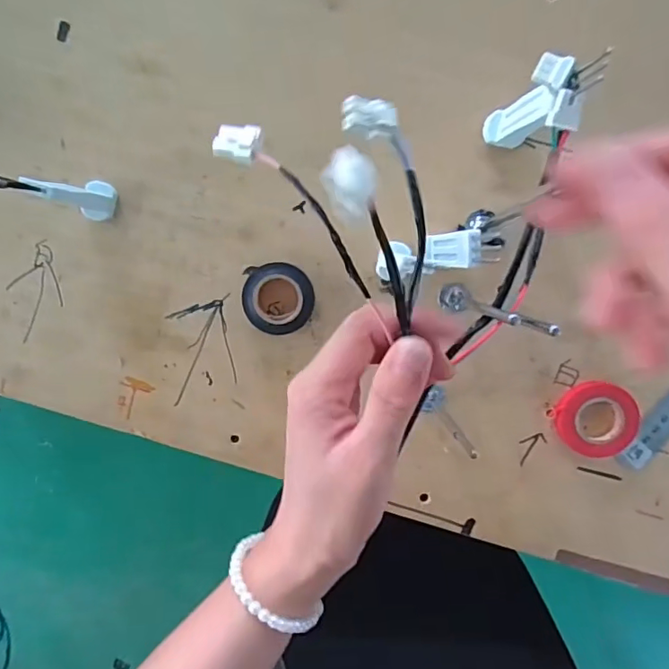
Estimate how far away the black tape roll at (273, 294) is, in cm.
40.4
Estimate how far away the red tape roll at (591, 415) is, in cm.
41.4
